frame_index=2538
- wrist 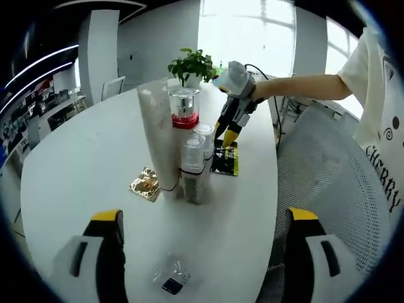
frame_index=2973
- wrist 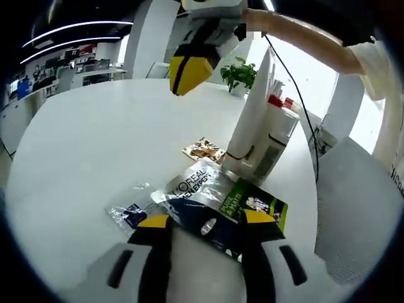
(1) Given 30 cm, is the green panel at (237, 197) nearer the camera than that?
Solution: Yes.
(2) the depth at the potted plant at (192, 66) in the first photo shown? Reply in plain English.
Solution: Estimated at 83 cm.
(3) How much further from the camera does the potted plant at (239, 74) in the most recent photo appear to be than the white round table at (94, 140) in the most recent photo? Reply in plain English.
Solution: Approximately 69 cm.
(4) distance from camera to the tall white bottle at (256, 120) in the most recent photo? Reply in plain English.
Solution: It's about 15 cm away.
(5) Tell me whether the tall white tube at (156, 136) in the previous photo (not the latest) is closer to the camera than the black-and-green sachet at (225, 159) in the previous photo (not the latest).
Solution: Yes.
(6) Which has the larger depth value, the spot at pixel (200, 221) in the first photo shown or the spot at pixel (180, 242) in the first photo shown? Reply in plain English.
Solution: The spot at pixel (200, 221) in the first photo shown is more distant.
